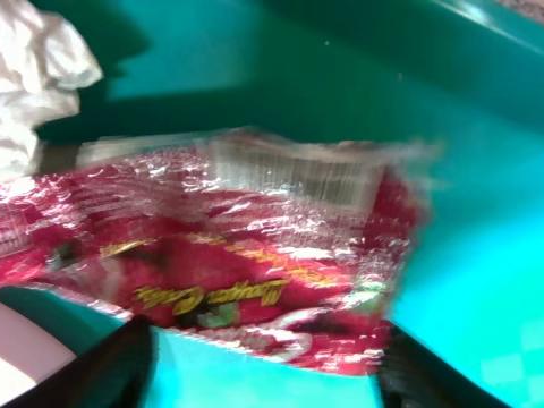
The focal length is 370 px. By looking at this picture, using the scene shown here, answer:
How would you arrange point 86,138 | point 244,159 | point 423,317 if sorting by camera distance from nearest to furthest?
point 244,159 < point 86,138 < point 423,317

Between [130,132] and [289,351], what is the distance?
0.218ft

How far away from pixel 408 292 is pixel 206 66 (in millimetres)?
83

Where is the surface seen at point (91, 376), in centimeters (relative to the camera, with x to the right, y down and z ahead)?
(-3.2, 3.0, 6.3)

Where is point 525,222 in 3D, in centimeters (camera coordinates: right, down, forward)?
(6.5, 0.5, 9.5)

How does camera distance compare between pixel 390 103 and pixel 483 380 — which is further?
pixel 483 380

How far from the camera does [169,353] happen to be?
5.05 inches

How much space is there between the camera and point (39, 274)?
3.13 inches

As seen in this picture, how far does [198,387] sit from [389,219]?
10.2 centimetres

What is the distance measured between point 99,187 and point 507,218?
0.098 m

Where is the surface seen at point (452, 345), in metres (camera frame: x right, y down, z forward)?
(0.057, 0.045, 0.117)

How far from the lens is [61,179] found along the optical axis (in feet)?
0.240

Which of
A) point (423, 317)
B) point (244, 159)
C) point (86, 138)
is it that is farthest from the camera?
point (423, 317)

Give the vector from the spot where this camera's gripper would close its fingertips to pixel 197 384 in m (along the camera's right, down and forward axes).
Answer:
(-0.025, 0.033, 0.041)

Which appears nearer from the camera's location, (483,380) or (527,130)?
(527,130)

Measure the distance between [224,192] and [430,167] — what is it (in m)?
0.051

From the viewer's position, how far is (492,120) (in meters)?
0.083

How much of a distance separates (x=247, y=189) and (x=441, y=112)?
0.156 ft

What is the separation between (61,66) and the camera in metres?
0.068

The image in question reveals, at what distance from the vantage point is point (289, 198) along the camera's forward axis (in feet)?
0.242

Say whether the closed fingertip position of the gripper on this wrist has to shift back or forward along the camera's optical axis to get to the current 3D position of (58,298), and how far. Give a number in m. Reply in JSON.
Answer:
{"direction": "forward", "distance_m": 0.021}

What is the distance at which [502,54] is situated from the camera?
0.074 metres

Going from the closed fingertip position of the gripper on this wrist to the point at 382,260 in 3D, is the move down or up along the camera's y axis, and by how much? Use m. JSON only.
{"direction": "up", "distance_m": 0.022}

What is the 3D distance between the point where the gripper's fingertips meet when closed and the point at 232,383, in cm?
5.1

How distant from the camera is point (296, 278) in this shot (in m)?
0.082

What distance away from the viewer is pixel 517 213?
3.69 inches

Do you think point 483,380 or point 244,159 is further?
point 483,380
